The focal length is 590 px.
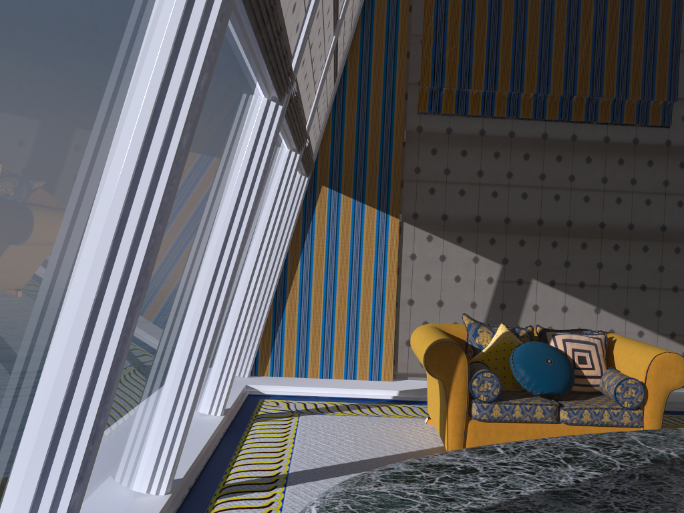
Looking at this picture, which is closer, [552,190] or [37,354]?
[552,190]

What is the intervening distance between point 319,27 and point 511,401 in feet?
9.15

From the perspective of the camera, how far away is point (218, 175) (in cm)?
2205

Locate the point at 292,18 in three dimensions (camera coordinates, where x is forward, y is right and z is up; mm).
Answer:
(2739, -286, 1130)

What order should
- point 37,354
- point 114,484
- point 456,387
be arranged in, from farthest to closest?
point 37,354 → point 114,484 → point 456,387

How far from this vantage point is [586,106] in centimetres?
615

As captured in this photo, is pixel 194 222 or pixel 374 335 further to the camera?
pixel 194 222

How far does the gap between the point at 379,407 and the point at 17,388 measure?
61.5ft

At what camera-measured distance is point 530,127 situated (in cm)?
620

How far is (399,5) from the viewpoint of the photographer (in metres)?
6.10

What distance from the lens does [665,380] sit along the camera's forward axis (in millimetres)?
4068

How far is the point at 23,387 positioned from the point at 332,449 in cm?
1945

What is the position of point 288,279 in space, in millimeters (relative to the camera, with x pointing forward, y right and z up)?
(6107, -686, -173)

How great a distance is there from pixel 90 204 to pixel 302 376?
1779cm

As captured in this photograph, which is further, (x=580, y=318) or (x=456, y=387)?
(x=580, y=318)

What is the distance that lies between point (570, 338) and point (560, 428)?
74 centimetres

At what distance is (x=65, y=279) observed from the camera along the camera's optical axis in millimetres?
20657

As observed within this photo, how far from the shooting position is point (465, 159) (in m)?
6.18

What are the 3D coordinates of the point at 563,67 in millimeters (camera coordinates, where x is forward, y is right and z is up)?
(6047, 2129, 1997)

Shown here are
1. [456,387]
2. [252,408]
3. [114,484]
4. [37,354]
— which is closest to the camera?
[456,387]

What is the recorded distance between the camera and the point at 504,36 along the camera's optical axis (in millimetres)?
6019

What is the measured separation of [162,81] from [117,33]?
77.0ft

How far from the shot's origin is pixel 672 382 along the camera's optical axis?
4068 millimetres
